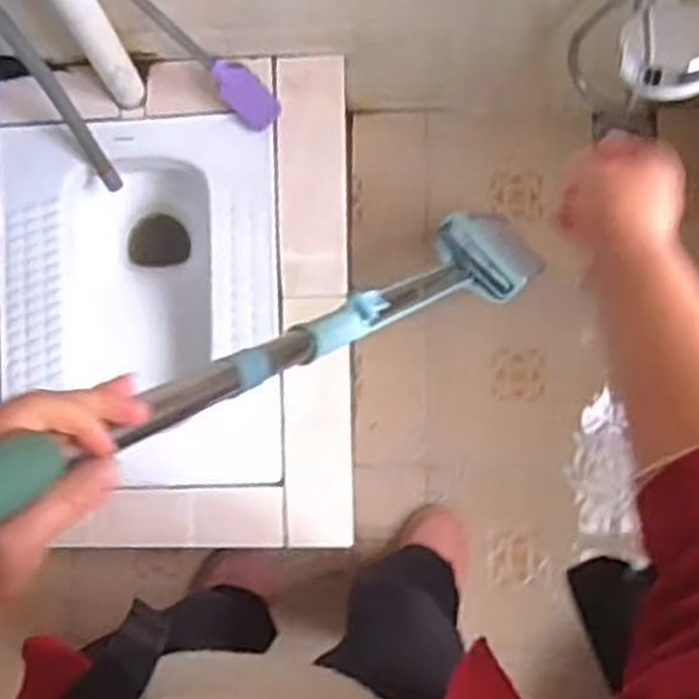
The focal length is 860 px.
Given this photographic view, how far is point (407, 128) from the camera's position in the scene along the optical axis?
150.0 cm

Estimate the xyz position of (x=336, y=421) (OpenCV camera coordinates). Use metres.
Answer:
(-0.022, 0.108, 1.260)

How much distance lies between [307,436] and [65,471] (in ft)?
2.915

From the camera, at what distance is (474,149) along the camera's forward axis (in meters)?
1.448

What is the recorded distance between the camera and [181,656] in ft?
1.717

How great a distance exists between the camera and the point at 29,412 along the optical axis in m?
0.382

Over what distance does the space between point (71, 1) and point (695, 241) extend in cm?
103.5

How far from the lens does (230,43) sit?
1.260 m

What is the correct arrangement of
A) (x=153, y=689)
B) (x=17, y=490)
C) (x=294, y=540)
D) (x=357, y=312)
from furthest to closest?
(x=294, y=540), (x=357, y=312), (x=153, y=689), (x=17, y=490)

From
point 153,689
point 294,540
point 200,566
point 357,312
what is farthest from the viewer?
point 200,566

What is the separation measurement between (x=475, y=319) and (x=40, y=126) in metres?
0.747

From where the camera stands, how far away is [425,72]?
1.347 metres

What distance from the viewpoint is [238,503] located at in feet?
4.027

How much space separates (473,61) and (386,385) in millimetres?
504

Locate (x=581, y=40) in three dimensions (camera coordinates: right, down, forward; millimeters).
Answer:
(301, -402, 1213)

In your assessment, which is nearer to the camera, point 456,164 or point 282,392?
point 282,392

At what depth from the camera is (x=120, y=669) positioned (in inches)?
18.21

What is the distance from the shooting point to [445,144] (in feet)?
4.721

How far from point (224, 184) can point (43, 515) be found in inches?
39.38

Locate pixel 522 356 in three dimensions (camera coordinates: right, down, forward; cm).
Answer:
(28.2, 1.7, 145.9)

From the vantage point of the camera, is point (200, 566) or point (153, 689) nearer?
point (153, 689)

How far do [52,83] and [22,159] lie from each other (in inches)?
5.90
